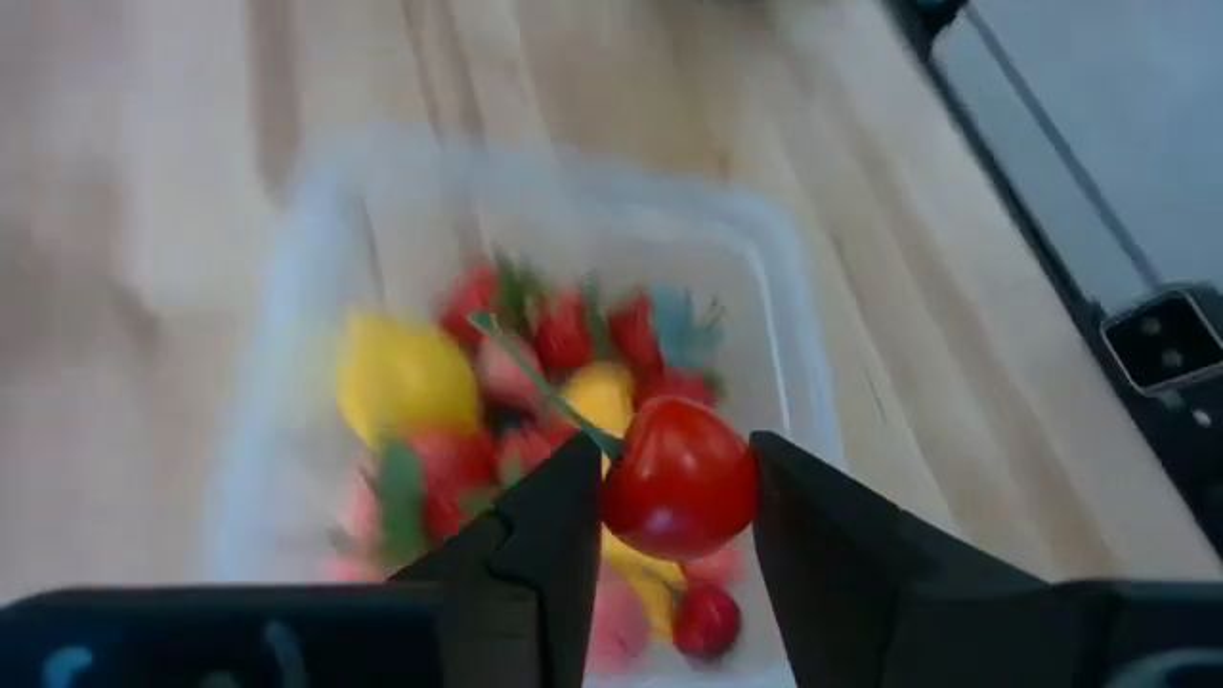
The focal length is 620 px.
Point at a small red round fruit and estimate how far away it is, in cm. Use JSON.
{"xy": [679, 474], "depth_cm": 9.6}
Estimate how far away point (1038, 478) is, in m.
0.299
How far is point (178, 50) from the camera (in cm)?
29.0
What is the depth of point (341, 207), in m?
0.274
